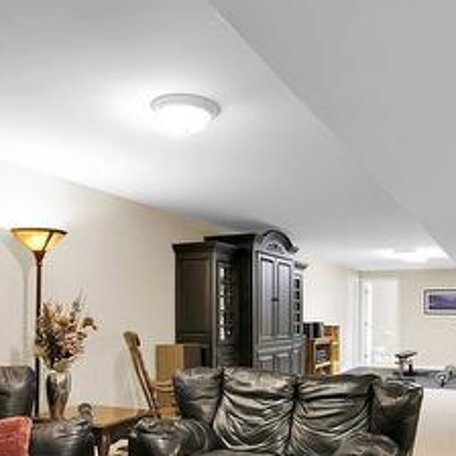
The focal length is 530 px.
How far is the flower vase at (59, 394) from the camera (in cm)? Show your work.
Endpoints: (58, 370), (58, 419)
True span ≈ 33.5 cm
Apparent span = 419 - 370 = 49 px
Depth = focal length × true span / apparent span = 530 × 33.5 / 49 = 362.3 cm
